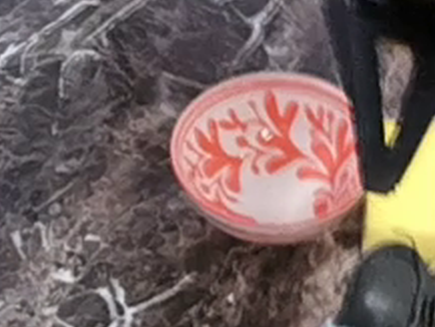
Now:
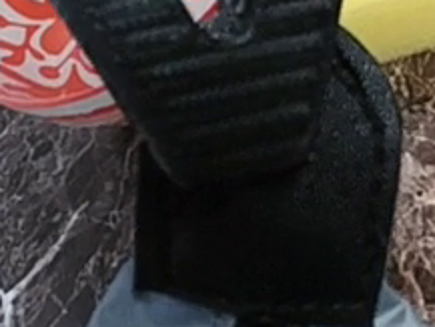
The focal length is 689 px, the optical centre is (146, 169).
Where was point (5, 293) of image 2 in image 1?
[127, 307]
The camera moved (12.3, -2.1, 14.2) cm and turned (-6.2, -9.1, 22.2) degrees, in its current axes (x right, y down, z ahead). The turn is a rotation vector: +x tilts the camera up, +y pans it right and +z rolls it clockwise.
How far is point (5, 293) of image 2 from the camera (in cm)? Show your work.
Match in image 1: (127, 307)
Lens distortion: small
Without the rotation = (127, 307) rotated by (6.2, 9.1, -22.2) degrees = (273, 210)
Shift in x = 273 - 5 = 268 px
Pixels from centre = 273 - 146 = 127 px
Depth = (focal length * move right - pixels from centre * move ahead) / shift = (689 * 12.3 - 127 * 14.2) / 268 = (8474.7 - 1803.4) / 268 = 6671.3 / 268 = 24.9 cm
